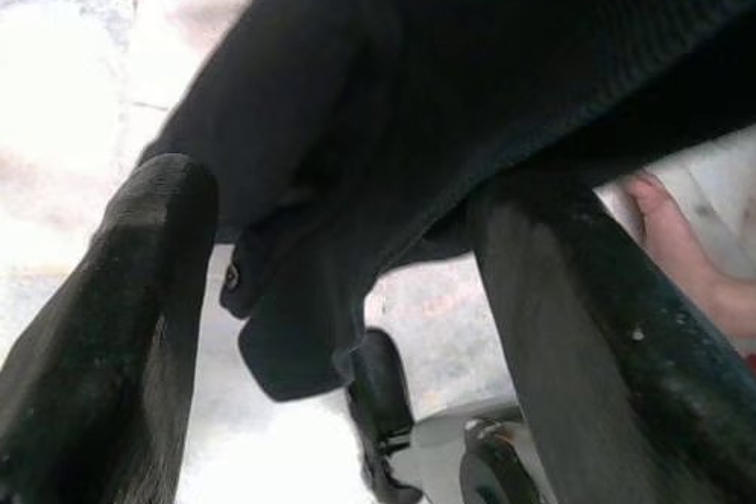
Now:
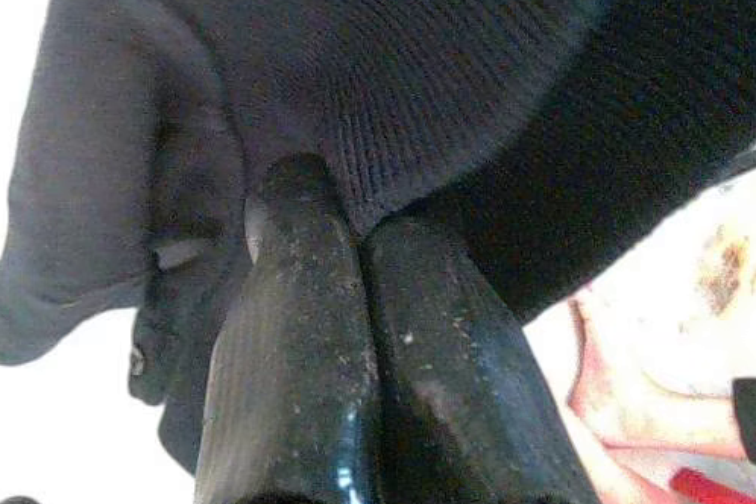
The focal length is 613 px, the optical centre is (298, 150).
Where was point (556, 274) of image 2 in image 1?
on the gripper
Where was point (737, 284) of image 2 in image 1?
out of view
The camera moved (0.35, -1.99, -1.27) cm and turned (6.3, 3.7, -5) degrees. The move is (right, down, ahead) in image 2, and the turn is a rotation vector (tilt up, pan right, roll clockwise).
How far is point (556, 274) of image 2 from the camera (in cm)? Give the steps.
In image 1: it moves with the camera, so can't triangulate
Depth by eye ≈ 9.2 cm
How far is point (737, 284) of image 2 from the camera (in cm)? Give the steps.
In image 1: out of view, so can't triangulate
Depth by eye ≈ 92.3 cm
